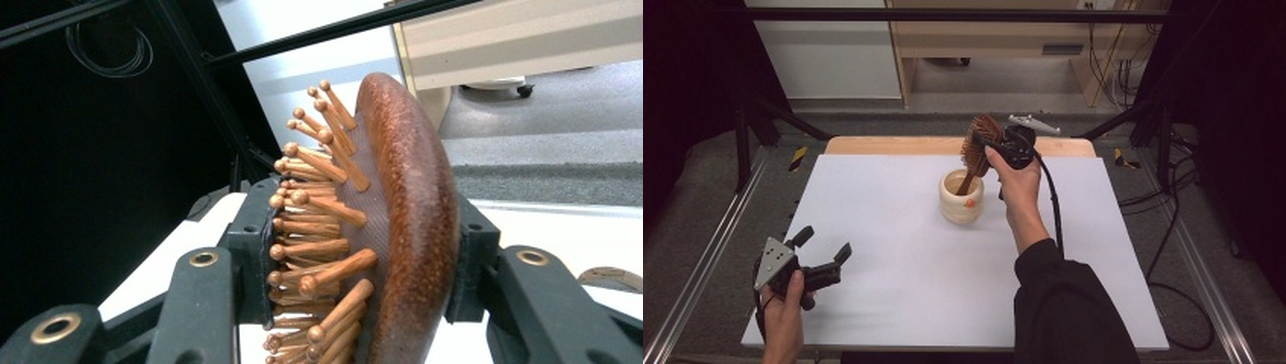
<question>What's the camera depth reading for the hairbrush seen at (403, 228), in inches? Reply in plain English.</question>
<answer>The camera sees the hairbrush seen at (403, 228) at a depth of 2.5in.</answer>
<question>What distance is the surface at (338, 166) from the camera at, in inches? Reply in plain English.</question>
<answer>The distance from the camera to the surface at (338, 166) comes out to 3.5in.</answer>
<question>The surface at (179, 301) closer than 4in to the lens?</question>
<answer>yes</answer>
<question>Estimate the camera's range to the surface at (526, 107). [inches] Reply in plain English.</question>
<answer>From the lens, the surface at (526, 107) is about 60.0in away.</answer>
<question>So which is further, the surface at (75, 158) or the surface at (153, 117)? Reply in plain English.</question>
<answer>Between the surface at (75, 158) and the surface at (153, 117), the more distant from the lens is the surface at (153, 117).</answer>
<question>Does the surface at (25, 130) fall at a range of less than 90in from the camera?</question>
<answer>yes</answer>
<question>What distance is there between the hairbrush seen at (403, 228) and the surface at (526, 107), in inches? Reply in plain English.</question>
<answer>The real-world distance between the hairbrush seen at (403, 228) and the surface at (526, 107) is approximately 70.0in.</answer>
